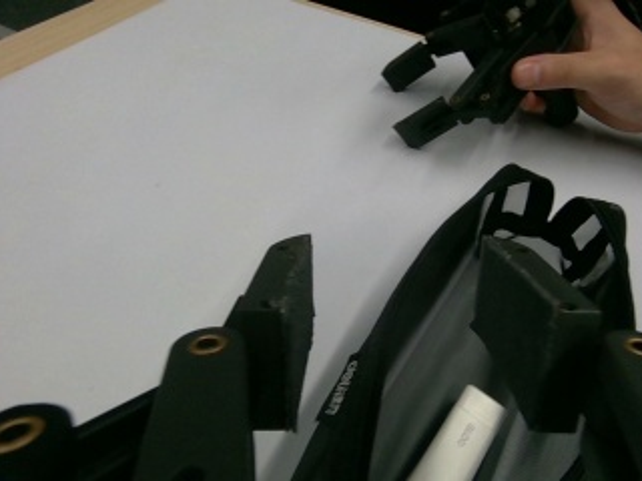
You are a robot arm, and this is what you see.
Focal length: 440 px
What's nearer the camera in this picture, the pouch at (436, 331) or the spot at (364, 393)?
The spot at (364, 393).
